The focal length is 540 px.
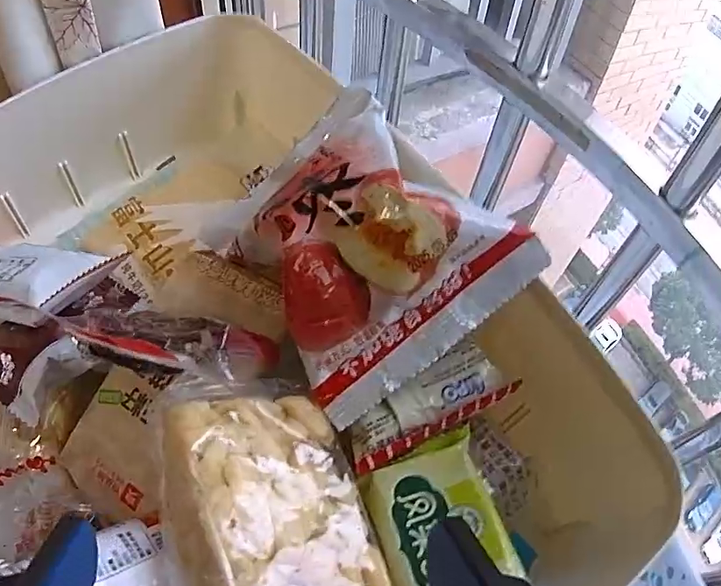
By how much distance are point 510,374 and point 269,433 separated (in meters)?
0.095

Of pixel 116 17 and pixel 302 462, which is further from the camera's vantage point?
pixel 116 17

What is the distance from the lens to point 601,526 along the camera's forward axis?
0.582 feet

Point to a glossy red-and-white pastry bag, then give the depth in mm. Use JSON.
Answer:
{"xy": [374, 268], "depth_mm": 176}

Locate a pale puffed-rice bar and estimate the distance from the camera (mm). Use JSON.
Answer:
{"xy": [278, 522], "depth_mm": 136}

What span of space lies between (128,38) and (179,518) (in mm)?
411

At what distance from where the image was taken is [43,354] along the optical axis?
0.601 feet

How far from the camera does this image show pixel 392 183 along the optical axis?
0.563 feet

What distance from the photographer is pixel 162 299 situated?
22.0cm

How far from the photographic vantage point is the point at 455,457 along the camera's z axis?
0.577 ft

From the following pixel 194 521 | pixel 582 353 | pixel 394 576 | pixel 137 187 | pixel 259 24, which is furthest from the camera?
pixel 137 187

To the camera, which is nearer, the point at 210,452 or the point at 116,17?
the point at 210,452

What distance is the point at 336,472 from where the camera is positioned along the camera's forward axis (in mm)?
162

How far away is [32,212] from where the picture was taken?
26.8 centimetres

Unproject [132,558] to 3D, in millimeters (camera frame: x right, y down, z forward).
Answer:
(-65, 76, 131)

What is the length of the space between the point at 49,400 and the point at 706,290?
1.074 ft

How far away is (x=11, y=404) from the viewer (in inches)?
6.88

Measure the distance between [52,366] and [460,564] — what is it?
0.171 meters

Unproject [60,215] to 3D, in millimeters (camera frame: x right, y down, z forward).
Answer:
(-175, -53, 282)
